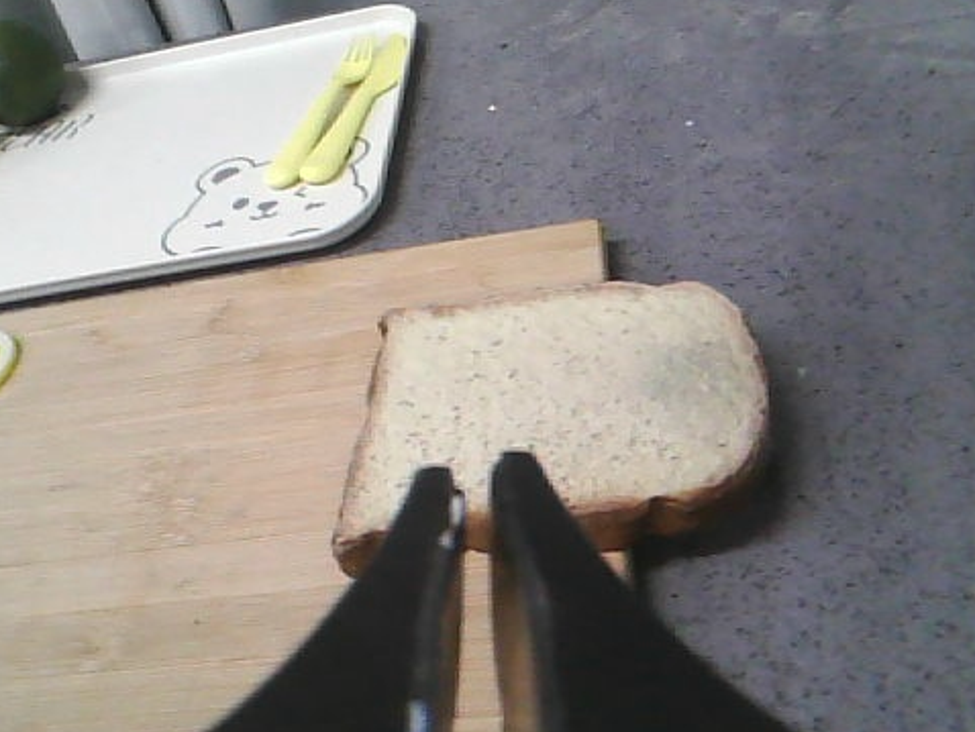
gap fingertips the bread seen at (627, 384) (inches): 8.6
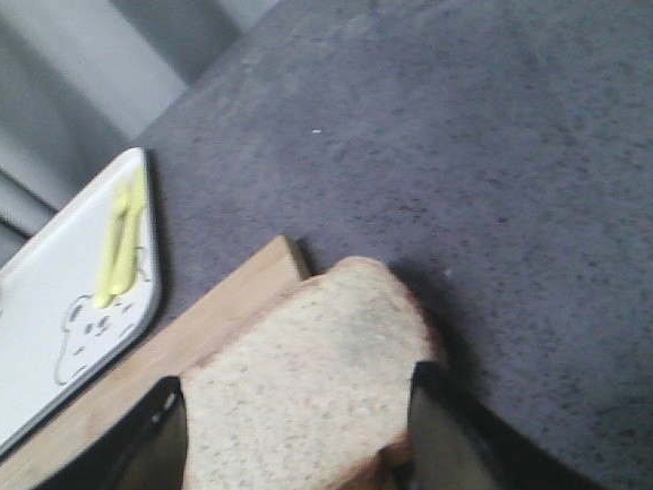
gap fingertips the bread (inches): 5.2
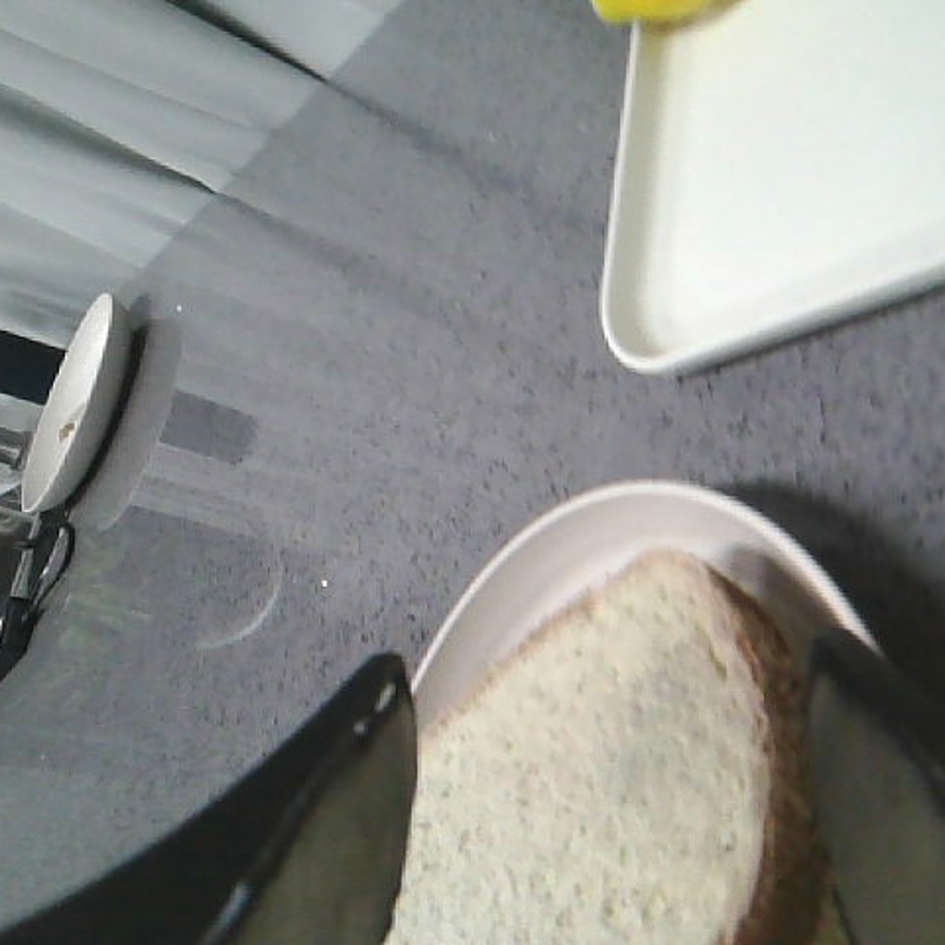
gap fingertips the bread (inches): 2.8
